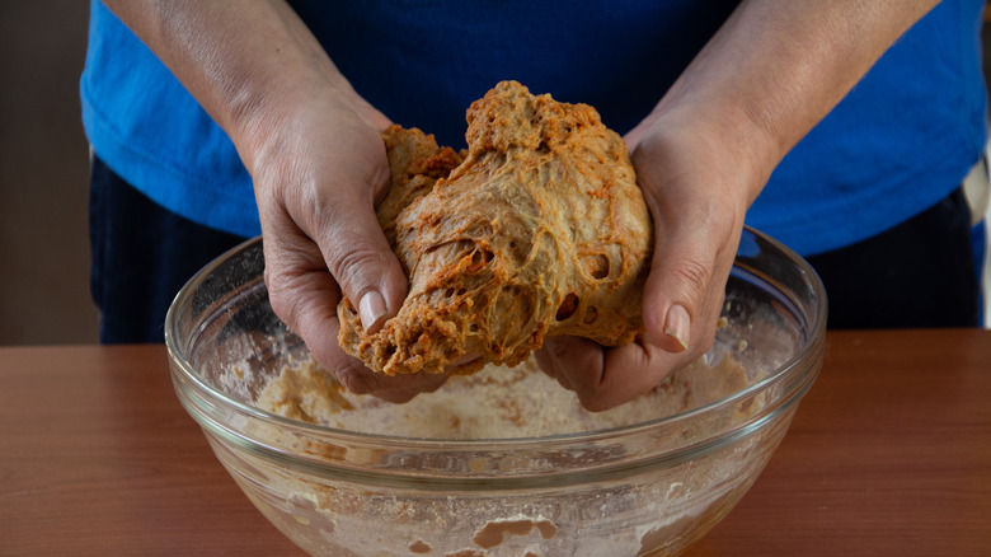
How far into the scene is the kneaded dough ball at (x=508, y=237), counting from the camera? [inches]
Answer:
29.3 inches
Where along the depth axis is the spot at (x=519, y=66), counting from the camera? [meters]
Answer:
1.069 meters
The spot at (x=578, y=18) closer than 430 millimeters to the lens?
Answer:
no
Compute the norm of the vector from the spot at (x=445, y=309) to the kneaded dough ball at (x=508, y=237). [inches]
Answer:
2.1 inches
